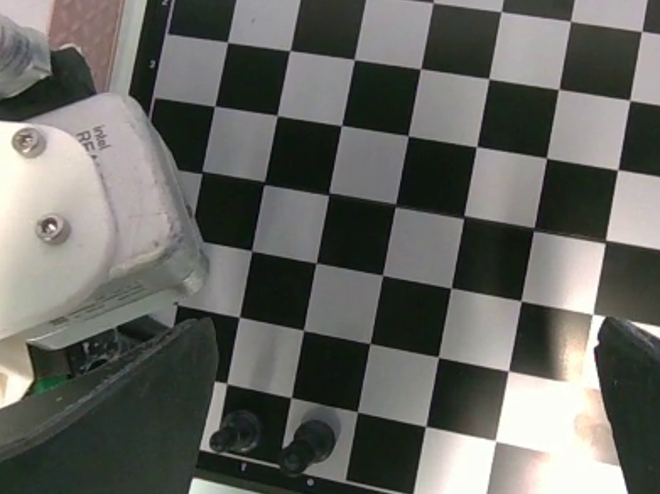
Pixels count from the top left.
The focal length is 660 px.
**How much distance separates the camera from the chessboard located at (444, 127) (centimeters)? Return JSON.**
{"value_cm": 30.0}

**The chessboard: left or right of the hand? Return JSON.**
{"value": "right"}

